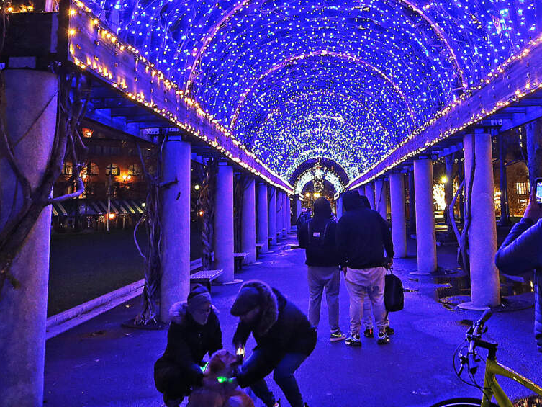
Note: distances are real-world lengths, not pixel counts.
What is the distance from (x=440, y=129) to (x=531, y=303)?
438 centimetres

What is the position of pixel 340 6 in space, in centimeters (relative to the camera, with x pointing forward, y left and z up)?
(1575, -178, 508)

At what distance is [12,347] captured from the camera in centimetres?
564

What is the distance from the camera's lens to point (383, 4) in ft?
46.7

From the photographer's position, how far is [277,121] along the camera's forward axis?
29116 millimetres

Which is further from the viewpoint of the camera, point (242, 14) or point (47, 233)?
point (242, 14)

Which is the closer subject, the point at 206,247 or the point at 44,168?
the point at 44,168

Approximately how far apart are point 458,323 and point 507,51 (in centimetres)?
455

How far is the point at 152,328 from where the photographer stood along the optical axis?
38.0 ft

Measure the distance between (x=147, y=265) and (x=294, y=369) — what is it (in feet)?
20.9

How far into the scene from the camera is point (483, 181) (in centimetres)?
1249

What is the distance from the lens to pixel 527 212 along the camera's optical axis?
3587mm

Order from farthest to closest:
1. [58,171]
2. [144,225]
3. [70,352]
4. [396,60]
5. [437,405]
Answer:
1. [396,60]
2. [144,225]
3. [70,352]
4. [58,171]
5. [437,405]

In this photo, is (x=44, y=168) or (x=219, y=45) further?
(x=219, y=45)

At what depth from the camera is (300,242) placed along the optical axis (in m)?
9.77

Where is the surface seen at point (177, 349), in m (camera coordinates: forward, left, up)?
(6.00, 0.80, -1.24)

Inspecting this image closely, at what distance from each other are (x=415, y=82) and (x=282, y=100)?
9.93 meters

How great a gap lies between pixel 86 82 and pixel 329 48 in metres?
14.4

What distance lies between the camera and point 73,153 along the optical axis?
6.44 meters

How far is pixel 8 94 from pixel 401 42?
12378mm

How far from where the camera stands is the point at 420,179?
711 inches

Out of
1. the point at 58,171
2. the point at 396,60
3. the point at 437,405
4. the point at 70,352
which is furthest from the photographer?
the point at 396,60

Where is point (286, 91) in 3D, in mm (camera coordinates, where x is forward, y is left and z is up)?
(25438, -673, 4579)
